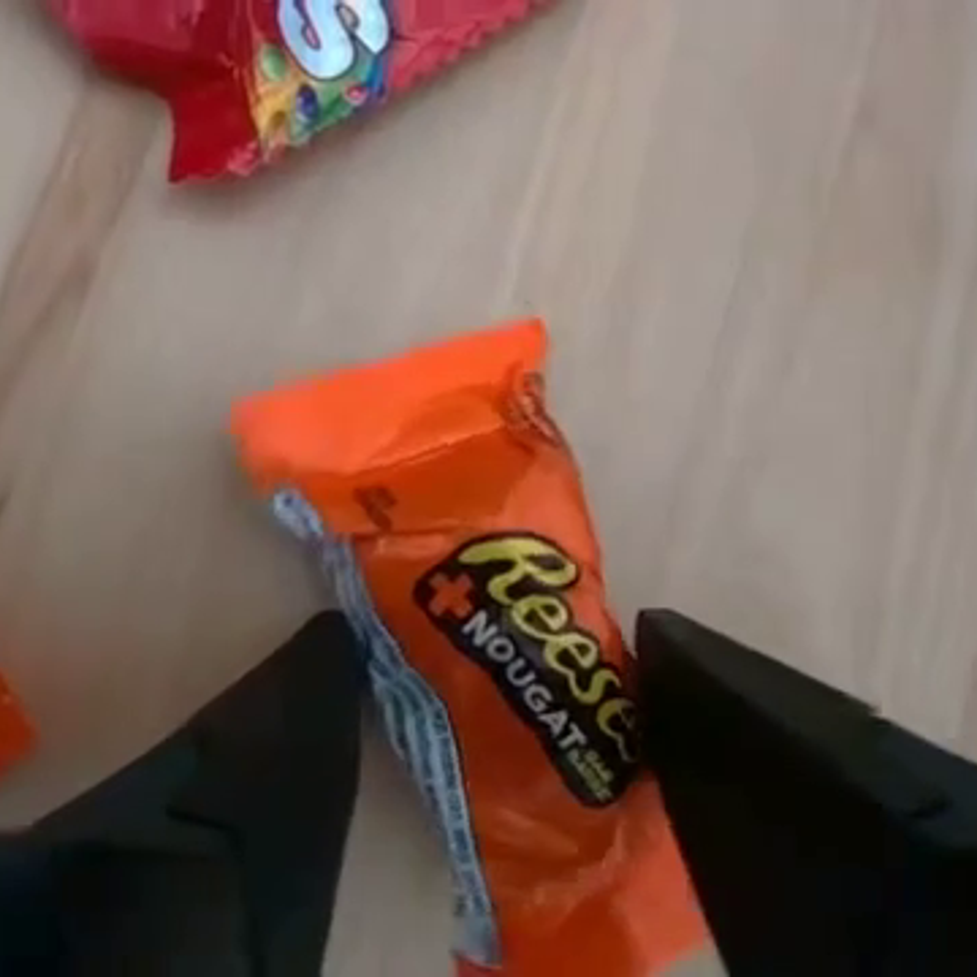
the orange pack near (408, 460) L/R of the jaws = left
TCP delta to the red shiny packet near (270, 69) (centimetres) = left 2.6, up 6.6, forward 0.9
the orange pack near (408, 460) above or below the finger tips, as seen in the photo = above
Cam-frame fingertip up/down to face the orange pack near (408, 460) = up
